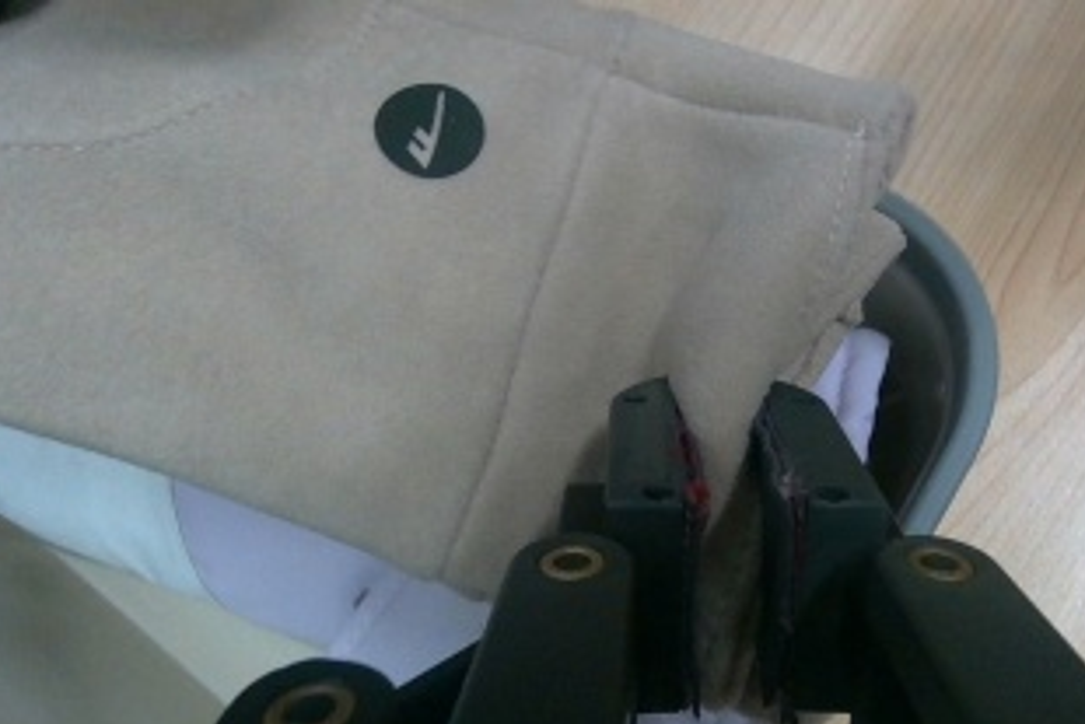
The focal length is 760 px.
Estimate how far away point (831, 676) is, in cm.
7.9
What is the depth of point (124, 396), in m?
0.105
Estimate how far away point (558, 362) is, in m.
0.109
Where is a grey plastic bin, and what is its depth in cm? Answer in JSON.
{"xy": [925, 306], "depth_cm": 13.8}
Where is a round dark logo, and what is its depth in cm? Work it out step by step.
Location: (425, 127)
Opposite edges: (376, 131), (484, 131)
Span in the image = 484 − 376 = 108 px
True span ≈ 2.0 cm
Depth = focal length × true span ÷ span in the image = 760 × 2.0 ÷ 108 = 14.1 cm
